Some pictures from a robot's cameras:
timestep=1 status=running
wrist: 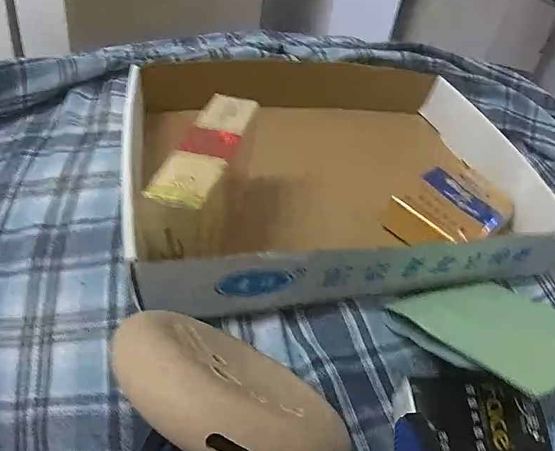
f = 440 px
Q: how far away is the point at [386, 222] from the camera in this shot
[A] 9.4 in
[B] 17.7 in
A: A
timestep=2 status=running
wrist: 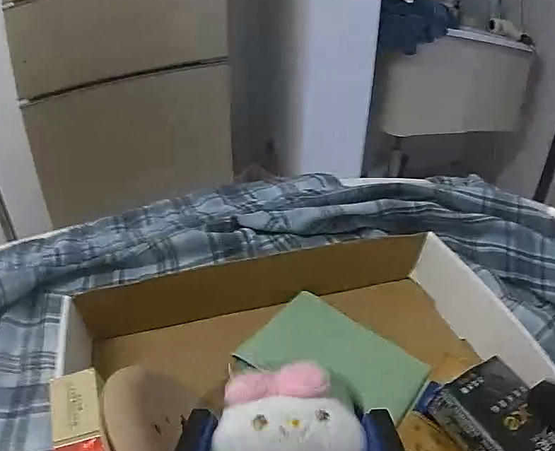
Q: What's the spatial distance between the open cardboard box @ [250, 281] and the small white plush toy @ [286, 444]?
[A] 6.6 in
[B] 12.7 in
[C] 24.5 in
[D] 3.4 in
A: A
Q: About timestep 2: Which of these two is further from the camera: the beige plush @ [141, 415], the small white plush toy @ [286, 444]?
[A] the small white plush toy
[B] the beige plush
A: B
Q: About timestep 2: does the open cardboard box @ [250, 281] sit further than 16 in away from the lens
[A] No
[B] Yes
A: A
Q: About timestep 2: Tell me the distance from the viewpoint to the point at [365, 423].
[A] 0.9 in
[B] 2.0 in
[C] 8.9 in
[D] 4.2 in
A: D
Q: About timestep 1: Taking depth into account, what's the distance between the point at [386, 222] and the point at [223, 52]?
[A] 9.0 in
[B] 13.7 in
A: A
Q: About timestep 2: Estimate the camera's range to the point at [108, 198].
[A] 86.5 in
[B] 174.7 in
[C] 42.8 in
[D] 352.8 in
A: C
